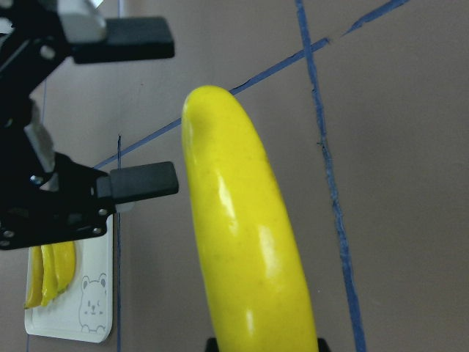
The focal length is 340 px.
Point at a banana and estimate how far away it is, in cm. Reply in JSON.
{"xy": [258, 295], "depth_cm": 11.5}
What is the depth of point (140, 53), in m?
0.16
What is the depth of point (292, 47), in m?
0.40
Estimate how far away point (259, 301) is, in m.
0.11
